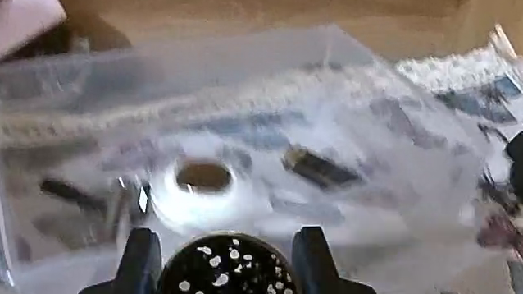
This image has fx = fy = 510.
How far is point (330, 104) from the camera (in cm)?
39.4
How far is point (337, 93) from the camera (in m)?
0.385
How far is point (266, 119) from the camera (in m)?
0.392
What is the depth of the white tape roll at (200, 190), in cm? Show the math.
True size ≈ 6.0 cm
Opposite edges: (152, 196), (261, 196)
Size in the image = 261 − 152 = 109 px
Depth = focal length × true size ÷ size in the image = 510 × 6.0 ÷ 109 = 28.1 cm
